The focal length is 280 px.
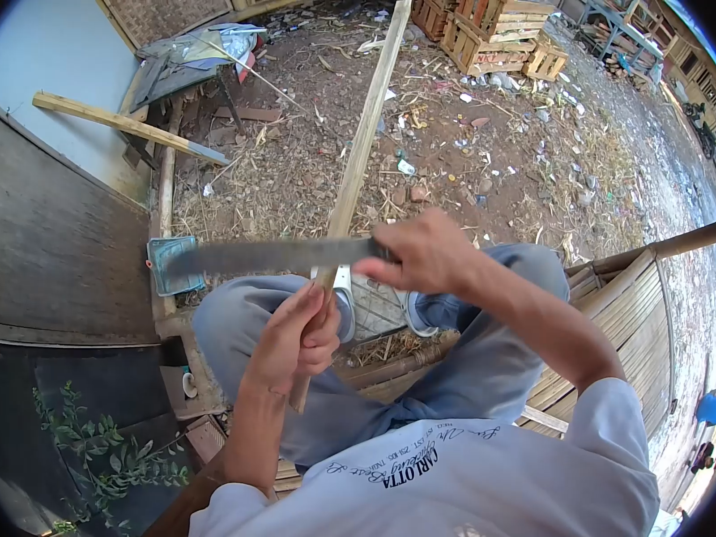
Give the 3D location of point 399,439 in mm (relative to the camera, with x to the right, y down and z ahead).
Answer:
(60, 242, 334)

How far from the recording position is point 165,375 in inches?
38.82

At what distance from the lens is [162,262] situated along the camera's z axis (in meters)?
1.058

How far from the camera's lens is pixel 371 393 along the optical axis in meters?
0.873

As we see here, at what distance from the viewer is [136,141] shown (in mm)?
986

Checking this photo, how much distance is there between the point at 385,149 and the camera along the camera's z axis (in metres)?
1.312

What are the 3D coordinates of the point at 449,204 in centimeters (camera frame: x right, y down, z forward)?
(44.8, -31.0, 127.8)

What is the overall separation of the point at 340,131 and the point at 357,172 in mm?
1285

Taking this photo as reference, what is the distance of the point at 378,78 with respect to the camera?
0.769 feet

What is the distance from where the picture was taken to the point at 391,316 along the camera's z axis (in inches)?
29.35

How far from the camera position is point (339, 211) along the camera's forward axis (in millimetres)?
247

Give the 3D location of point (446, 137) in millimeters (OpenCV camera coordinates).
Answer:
(492, -718, 1343)

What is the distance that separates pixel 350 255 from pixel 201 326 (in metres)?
0.206

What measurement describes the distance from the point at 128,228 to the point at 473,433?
142.5 centimetres

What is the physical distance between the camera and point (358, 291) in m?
0.755

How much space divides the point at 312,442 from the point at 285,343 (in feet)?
0.687
